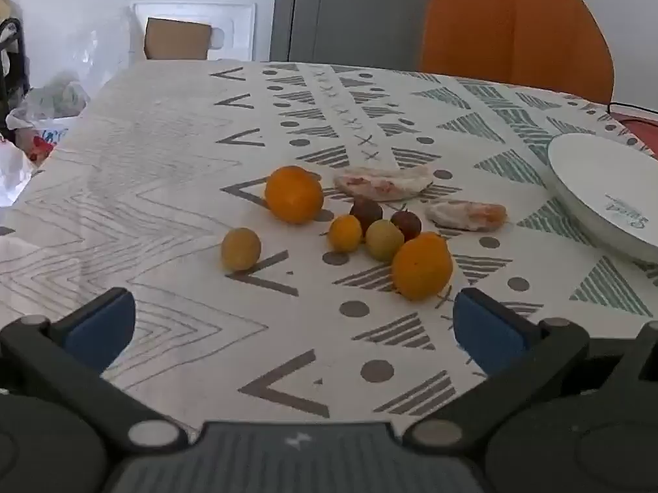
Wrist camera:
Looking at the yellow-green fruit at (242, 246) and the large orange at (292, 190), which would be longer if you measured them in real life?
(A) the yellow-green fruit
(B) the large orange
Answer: (B)
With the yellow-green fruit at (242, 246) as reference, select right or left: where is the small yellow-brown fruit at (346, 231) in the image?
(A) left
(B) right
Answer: (B)
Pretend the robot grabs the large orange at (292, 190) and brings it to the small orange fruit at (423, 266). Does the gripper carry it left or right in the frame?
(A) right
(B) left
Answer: (A)
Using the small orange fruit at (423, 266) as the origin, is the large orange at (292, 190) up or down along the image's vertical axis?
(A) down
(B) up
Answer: (B)
